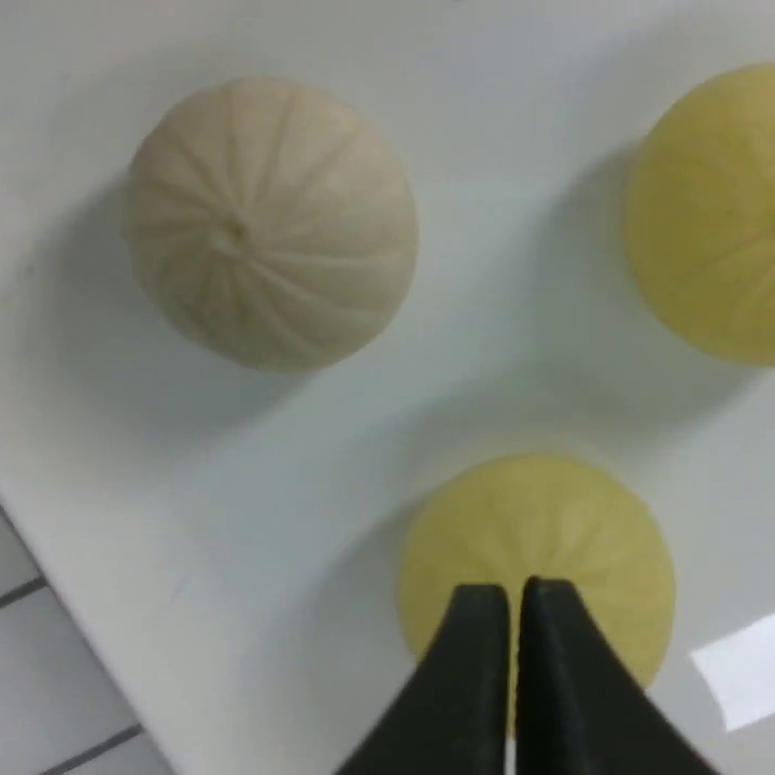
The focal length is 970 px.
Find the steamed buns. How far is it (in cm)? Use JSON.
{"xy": [269, 225], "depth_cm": 15.1}
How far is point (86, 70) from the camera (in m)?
0.18
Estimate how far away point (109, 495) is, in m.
0.20
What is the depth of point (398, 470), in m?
0.20
